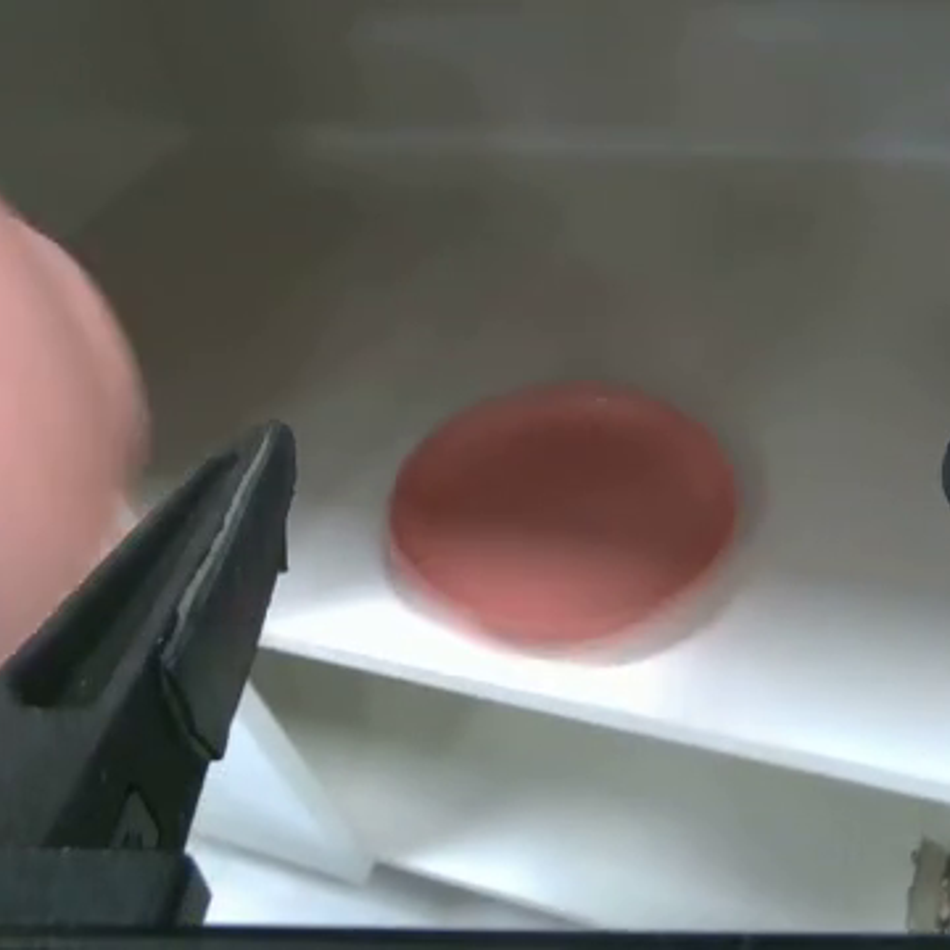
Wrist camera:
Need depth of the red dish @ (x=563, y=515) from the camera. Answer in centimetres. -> Looks like 44.7 cm.
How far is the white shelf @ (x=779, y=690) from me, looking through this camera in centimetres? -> It's roughly 38.9 cm from the lens.
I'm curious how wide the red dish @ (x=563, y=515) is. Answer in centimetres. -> About 18.0 cm across.
